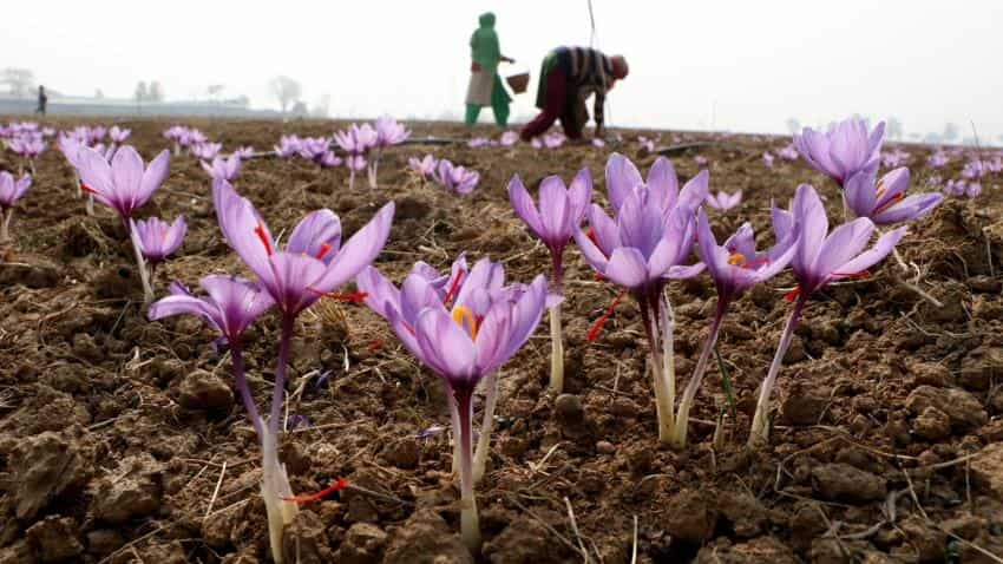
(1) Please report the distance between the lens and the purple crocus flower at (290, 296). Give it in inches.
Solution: Roughly 13.2in.
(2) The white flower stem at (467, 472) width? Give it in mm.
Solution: Roughly 4mm.
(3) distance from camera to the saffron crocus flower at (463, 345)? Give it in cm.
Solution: Roughly 31.7cm.
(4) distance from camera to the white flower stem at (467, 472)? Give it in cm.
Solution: Roughly 35.2cm.
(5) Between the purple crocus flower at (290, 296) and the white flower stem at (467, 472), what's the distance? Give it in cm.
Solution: Roughly 9.1cm.
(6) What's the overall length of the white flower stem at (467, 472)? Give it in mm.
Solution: Roughly 60mm.
